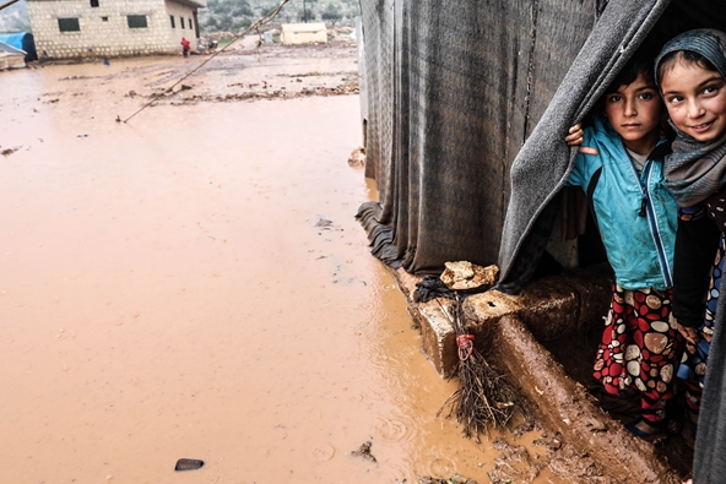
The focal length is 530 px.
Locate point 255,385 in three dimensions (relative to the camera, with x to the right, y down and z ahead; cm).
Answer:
(-64, 86, 340)

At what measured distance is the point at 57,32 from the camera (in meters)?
27.4

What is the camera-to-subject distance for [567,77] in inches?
83.3

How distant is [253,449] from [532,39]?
2590mm

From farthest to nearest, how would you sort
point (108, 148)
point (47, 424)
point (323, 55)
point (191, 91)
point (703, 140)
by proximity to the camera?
point (323, 55), point (191, 91), point (108, 148), point (47, 424), point (703, 140)

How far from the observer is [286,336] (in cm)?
387

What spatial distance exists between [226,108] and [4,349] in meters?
9.75

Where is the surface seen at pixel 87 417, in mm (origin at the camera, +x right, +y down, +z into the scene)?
(-1589, 1003, 3342)

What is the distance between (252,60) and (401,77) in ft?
71.5

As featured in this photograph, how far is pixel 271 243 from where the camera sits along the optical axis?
538 cm

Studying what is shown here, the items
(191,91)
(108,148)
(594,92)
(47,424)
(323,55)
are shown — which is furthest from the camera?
(323,55)

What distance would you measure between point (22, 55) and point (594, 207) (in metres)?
33.1

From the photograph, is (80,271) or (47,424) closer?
(47,424)

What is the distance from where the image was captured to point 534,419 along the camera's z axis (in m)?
2.70

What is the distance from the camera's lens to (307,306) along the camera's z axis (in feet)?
13.8

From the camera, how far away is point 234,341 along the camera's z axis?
12.7ft

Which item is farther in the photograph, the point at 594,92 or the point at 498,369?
the point at 498,369

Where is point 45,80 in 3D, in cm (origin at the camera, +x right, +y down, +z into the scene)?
(-1258, -656, 2165)

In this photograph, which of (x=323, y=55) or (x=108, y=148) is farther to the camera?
(x=323, y=55)

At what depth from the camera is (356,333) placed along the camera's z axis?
3.77 metres

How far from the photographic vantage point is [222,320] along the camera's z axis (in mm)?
4153

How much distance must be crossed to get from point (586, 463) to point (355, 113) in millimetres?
9817

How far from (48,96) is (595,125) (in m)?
19.1
